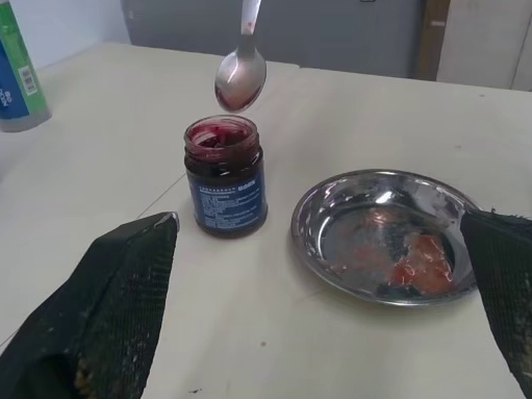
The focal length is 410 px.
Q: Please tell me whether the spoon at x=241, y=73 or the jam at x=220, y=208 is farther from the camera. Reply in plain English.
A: Ranking the spoon at x=241, y=73 and the jam at x=220, y=208 by depth, the farther comes out as the jam.
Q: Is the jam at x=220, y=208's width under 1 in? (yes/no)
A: no
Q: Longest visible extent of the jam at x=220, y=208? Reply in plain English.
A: The estimated length of the jam at x=220, y=208 is 9.0 cm.
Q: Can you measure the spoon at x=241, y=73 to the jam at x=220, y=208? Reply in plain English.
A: The distance from the spoon at x=241, y=73 to the jam at x=220, y=208 is 10.4 cm.
